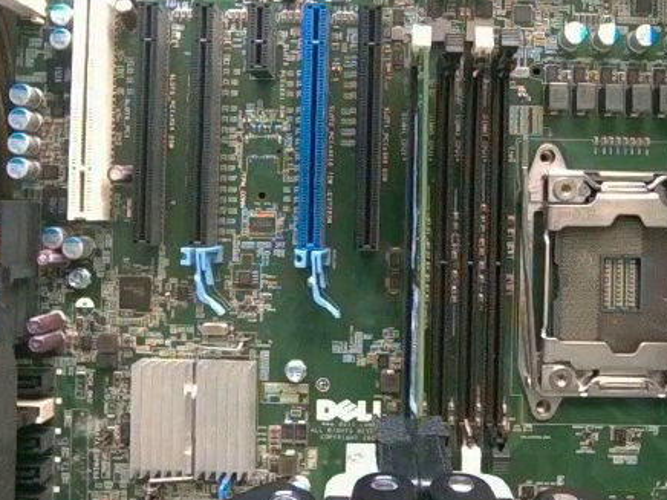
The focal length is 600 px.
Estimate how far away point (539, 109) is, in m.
0.228
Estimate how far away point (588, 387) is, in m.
0.222
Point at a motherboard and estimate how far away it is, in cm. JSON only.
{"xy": [484, 147], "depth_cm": 22.6}
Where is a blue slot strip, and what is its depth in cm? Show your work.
Position in the image: (311, 254)
Edges: (306, 5), (317, 303)
Span in pixels = sqrt((317 - 306)^2 + (303 - 5)^2) = 298 px
True span ≈ 10.8 cm
Depth = focal length * true span / span in pixels = 600 * 10.8 / 298 = 21.7 cm
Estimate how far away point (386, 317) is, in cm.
22.7
